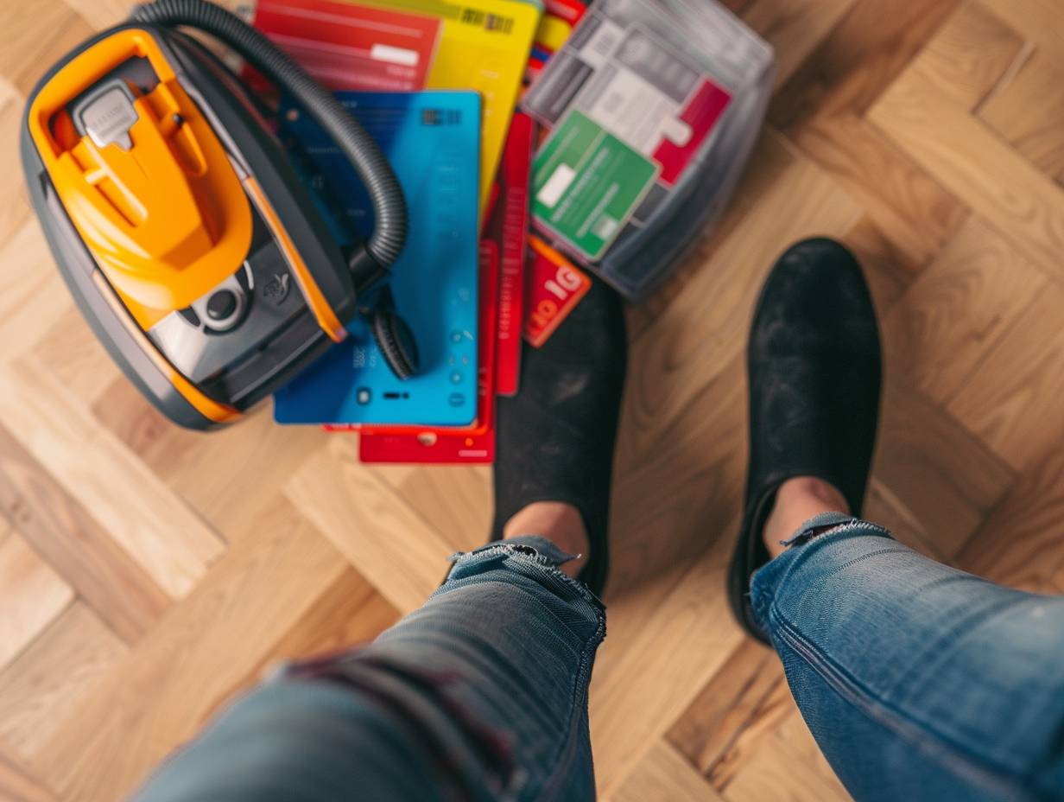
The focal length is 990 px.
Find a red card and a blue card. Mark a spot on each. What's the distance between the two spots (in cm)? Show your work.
Red card: pixel (512, 249), depth ≈ 71.2 cm
Blue card: pixel (417, 274), depth ≈ 69.0 cm
Difference across the image ≈ 6.9 cm
Depth difference = 71.2 − 69.0 = 2.2 cm
Total distance = √(difference across the image² + depth difference²) = √(6.9² + 2.2²) = 7.2 cm
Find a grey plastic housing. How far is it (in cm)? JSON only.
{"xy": [279, 193], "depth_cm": 60.9}
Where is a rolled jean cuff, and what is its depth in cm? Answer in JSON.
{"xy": [522, 571], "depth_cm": 55.7}
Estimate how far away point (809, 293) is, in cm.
71.7
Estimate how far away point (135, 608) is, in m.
0.749
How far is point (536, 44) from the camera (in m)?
0.712
